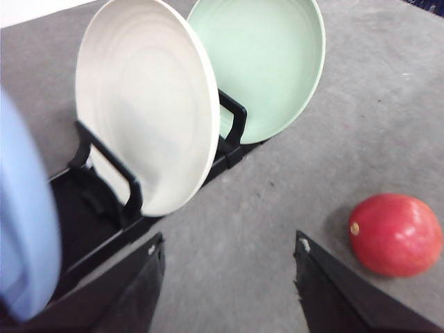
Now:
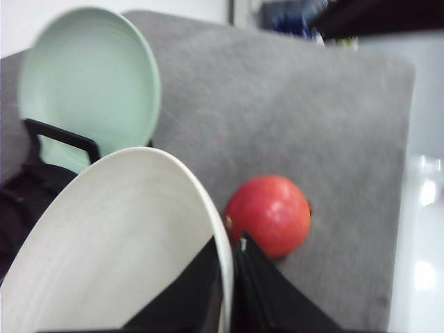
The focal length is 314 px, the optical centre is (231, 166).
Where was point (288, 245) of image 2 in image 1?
[408, 271]
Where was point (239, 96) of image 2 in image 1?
[375, 82]
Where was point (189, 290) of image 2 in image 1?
on the gripper
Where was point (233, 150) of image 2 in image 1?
[359, 145]
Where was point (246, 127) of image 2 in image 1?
[377, 121]
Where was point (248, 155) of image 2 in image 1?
[374, 154]
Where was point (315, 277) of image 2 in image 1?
[420, 303]
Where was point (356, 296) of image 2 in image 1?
out of view
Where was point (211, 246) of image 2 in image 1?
on the gripper
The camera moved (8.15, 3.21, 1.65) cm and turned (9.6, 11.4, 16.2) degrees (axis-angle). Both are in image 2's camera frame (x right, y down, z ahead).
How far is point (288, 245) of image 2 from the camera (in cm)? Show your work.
Match in image 1: (408, 271)
Lens distortion: small
Without the rotation = (408, 271) rotated by (-9.6, -11.4, -16.2) degrees = (369, 275)
Disparity in x = 369 − 288 = 81 px
Pixels from centre = 369 − 231 = 138 px
Depth = (focal length × move right − pixels from centre × move ahead) ÷ disparity = (314 × 8.15 − 138 × 1.65) ÷ 81 = (2559.1 − 227.7) ÷ 81 = 2331.4 ÷ 81 = 28.8 cm
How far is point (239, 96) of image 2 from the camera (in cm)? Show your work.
Match in image 1: (375, 82)
Lens distortion: small
Without the rotation = (375, 82) rotated by (-9.6, -11.4, -16.2) degrees = (283, 114)
Disparity in x = 283 − 239 = 44 px
Pixels from centre = 283 − 231 = 52 px
Depth = (focal length × move right − pixels from centre × move ahead) ÷ disparity = (314 × 8.15 − 52 × 1.65) ÷ 44 = (2559.1 − 85.8) ÷ 44 = 2473.3 ÷ 44 = 56.2 cm
